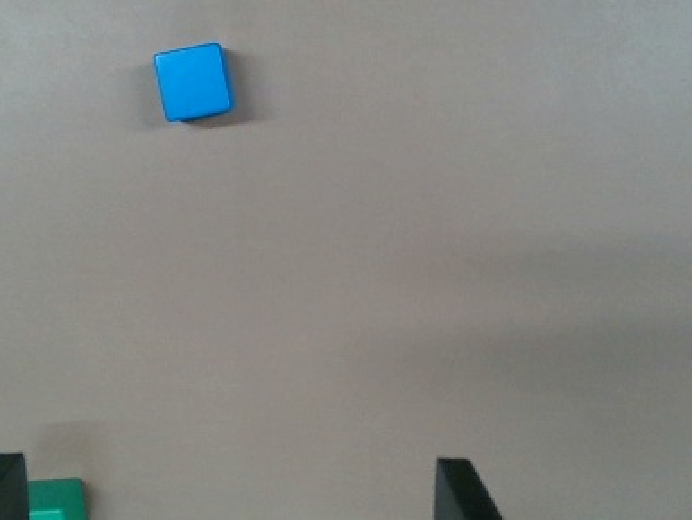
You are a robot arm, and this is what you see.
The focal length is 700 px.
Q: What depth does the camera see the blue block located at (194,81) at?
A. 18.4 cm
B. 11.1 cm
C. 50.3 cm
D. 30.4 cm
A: C
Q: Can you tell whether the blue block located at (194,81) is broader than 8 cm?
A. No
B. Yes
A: A
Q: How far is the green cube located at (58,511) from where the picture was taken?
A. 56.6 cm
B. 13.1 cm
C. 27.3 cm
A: A
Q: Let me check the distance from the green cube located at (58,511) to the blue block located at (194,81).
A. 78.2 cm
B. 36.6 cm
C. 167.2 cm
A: B
